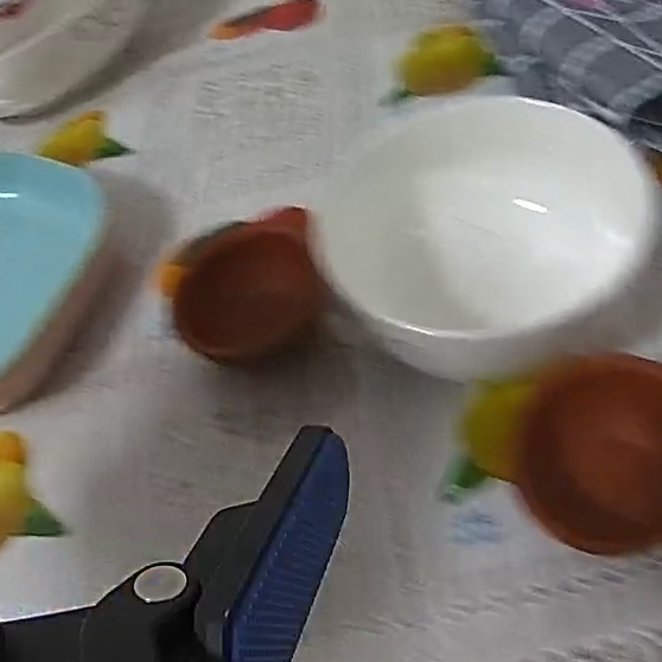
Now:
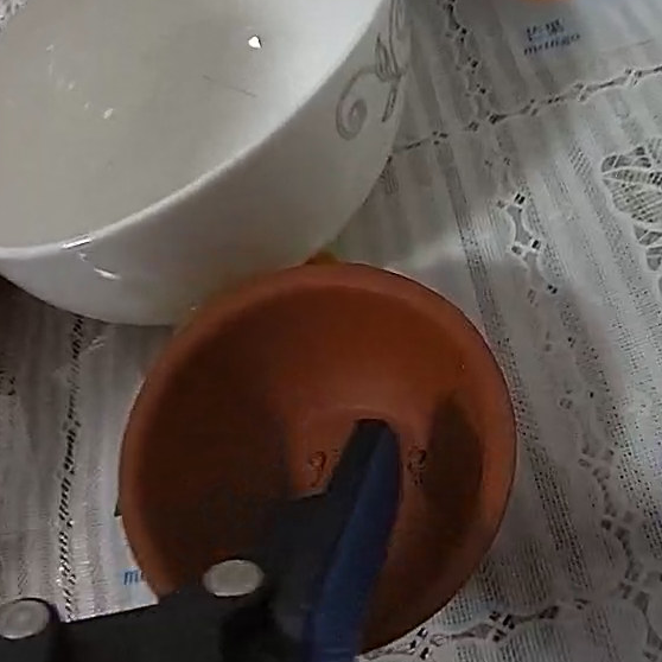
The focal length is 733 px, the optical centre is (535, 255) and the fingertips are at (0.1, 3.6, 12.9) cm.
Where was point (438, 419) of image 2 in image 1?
out of view
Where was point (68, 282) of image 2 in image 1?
[451, 355]
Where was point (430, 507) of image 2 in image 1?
out of view
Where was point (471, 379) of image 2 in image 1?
out of view
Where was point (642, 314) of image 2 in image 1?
out of view
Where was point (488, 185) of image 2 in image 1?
out of view
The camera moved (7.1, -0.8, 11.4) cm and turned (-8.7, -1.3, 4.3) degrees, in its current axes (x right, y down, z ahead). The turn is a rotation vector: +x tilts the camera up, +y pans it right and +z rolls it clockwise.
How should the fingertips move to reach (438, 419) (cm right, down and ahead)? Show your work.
In image 1: out of view, so can't triangulate
Depth by eye ≈ 12.4 cm
Right of the camera = (x − centre x) × depth / focal length = (438 − 535) × 12.4 / 733 = -1.6 cm
Down from the camera = (y − centre y) × depth / focal length = (419 − 255) × 12.4 / 733 = 2.8 cm
From the fingertips = (right, down, depth) − fingertips = (-1.6, 2.8, 12.4) − (0.1, 3.6, 12.9) = (-1.7, -0.8, -0.5) cm
Is that point where the fingertips would close? yes
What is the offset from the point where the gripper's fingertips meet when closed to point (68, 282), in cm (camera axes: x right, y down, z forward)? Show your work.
In image 1: (451, 355)
Lens distortion: too large to triangulate
Depth by eye ≈ 11.6 cm
Right of the camera ≈ -8.7 cm
Down from the camera ≈ 0.5 cm
From the fingertips = (right, down, depth) − fingertips = (-8.7, 0.5, 11.6) − (0.1, 3.6, 12.9) = (-8.8, -3.1, -1.3) cm
Is that point where the fingertips would close? no
